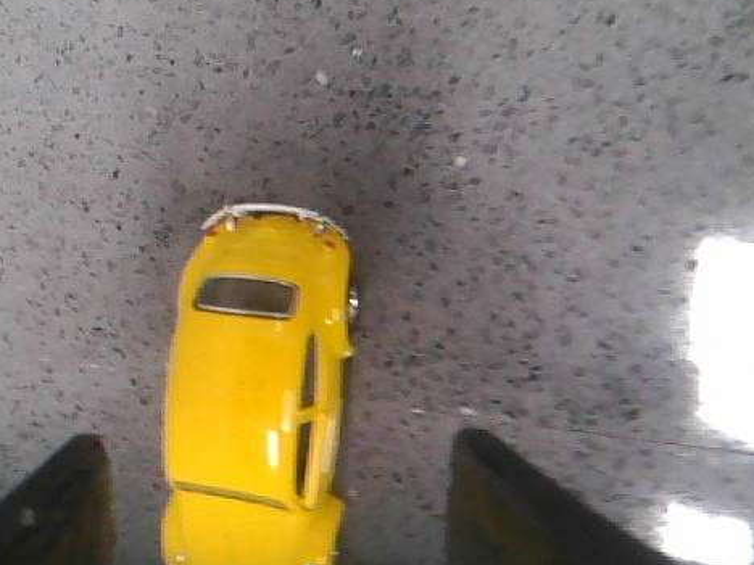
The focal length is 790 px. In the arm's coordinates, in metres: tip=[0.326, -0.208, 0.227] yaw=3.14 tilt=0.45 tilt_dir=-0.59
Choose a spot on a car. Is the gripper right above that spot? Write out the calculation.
Car: at (268, 303)
Going straight down, the gripper lands at: (409, 390)
Error right in the image ≈ -0.029 m
Error up in the image ≈ 0.025 m
Image right, in the arm's axes = (cos(yaw), sin(yaw)) = (cos(3.14), sin(3.14)) = (-1.000, 0.002)
Image up, in the arm's axes = (-sin(yaw), cos(yaw)) = (-0.002, -1.000)
Move = error right × image right + error up × image up = -0.029 × (-1.000, 0.002) + 0.025 × (-0.002, -1.000) = (0.029, -0.025) m
Target = tip + move = (0.326, -0.208) + (0.029, -0.025) = (0.355, -0.233) m
Length of the move = √(0.029² + (-0.025)²) = 0.038 m
Lined up (within 0.02 m)? 0.038 ≥ 0.02, so no
